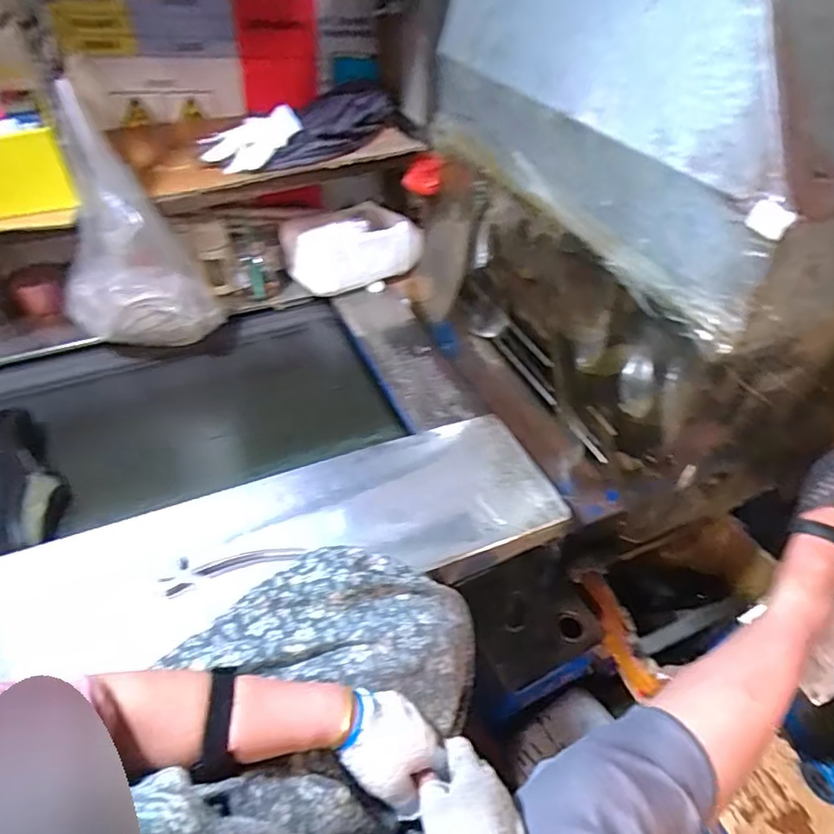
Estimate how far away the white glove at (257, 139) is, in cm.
97.7
